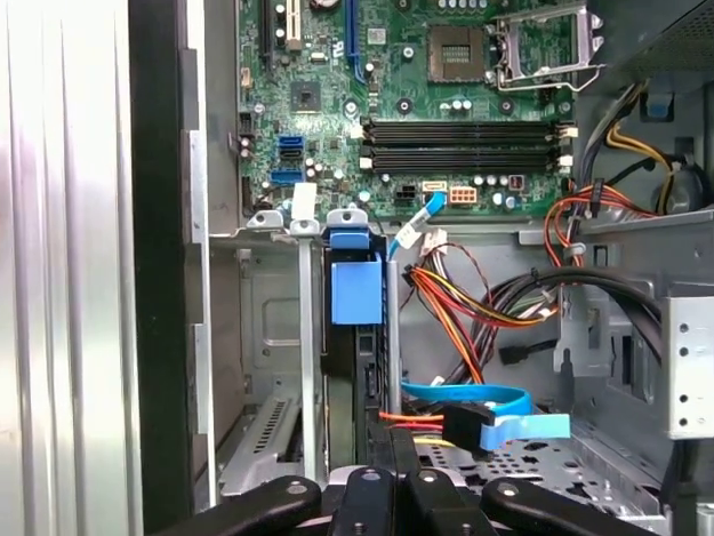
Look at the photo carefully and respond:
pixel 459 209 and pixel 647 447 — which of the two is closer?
pixel 647 447

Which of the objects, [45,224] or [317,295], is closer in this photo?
[317,295]

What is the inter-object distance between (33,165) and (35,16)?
0.362 ft

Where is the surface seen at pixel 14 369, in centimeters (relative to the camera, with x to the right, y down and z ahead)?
(-26.2, 7.8, 34.3)

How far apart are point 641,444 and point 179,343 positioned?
26.2 cm

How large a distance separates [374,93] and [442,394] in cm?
21.6

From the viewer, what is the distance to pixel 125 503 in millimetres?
346

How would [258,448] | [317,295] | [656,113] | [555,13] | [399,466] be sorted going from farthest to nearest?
1. [656,113]
2. [555,13]
3. [258,448]
4. [317,295]
5. [399,466]

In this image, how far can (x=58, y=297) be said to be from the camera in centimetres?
34.3

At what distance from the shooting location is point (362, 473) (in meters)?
0.117

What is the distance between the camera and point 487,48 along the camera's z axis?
32.8 centimetres

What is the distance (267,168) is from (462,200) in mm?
140

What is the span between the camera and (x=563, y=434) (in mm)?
149

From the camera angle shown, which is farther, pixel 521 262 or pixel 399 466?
pixel 521 262

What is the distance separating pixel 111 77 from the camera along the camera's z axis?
0.341m

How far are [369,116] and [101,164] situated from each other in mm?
207

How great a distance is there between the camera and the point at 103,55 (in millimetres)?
341

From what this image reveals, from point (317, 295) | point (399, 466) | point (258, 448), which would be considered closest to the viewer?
point (399, 466)

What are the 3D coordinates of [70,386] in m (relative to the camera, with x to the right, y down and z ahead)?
(-0.221, 0.091, 0.345)

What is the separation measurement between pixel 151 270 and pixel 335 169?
182mm

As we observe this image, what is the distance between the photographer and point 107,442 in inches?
13.64

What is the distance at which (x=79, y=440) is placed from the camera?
0.346 m

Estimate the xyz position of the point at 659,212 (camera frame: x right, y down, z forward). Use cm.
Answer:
(21.4, -4.0, 31.5)
